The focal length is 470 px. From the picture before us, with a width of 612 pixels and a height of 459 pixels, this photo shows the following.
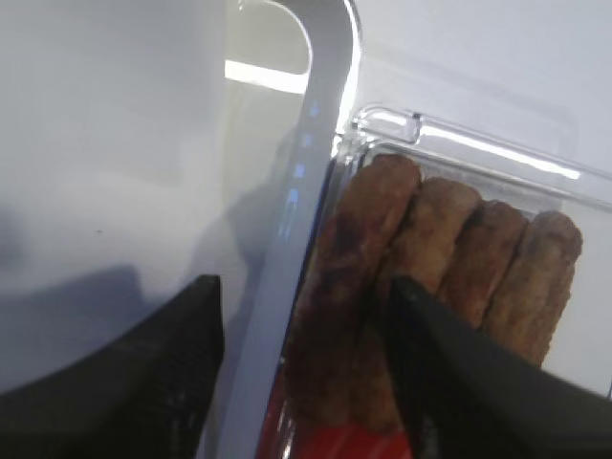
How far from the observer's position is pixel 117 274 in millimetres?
167

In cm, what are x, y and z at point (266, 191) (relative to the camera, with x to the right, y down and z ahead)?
(-1.6, -0.9, 17.8)

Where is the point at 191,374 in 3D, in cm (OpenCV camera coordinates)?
(-2.3, 3.2, 9.4)

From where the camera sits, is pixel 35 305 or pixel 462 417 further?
pixel 35 305

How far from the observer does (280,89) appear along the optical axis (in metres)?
0.175

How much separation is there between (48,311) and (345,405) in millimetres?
106

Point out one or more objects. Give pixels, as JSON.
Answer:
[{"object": "clear tub", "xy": [497, 144]}]

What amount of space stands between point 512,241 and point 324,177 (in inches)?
2.51

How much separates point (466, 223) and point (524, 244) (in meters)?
0.022

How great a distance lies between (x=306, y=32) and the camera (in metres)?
0.173

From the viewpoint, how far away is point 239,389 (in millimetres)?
183

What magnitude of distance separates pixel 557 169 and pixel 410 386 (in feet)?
0.511

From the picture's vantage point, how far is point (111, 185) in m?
0.163

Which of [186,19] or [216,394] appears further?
[216,394]

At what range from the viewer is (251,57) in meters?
0.170

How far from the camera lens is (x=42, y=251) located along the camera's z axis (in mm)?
159

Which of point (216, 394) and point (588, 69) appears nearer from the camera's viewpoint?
point (216, 394)

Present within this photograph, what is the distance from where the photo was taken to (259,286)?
181 millimetres
